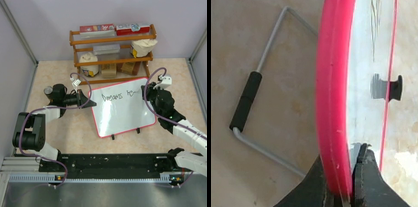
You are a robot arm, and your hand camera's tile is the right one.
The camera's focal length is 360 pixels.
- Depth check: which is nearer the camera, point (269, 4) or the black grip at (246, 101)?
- the black grip at (246, 101)
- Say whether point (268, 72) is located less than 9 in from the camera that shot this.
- no
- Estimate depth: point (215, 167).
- 247 mm
